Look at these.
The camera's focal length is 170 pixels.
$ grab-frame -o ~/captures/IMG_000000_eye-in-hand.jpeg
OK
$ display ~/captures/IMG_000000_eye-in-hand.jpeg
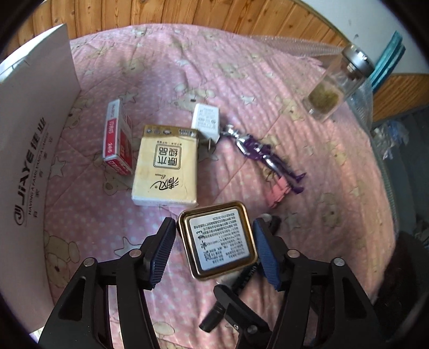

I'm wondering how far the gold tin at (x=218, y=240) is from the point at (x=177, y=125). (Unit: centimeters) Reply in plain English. Best guess: 14 cm.
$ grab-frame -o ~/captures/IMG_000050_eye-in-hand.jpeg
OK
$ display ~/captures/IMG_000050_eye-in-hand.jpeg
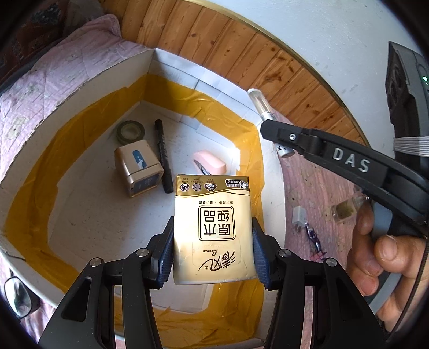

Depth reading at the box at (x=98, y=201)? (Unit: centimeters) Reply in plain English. The box at (x=98, y=201) sits about 18 cm away.
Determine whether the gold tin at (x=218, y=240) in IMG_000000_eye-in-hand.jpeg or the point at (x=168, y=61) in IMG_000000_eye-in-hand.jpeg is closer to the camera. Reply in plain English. The gold tin at (x=218, y=240) in IMG_000000_eye-in-hand.jpeg is closer to the camera.
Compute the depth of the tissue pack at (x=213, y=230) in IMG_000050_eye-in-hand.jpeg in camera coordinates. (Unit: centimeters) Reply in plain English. Maybe 10 cm.
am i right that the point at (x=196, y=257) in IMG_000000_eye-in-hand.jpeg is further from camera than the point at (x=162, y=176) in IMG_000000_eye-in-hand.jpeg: No
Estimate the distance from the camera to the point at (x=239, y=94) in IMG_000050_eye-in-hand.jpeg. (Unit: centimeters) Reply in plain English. About 23 cm.
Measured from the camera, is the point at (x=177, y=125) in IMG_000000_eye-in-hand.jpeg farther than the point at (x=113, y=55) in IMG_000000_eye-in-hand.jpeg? No
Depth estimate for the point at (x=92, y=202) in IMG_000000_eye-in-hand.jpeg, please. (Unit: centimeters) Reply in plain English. About 13 cm.
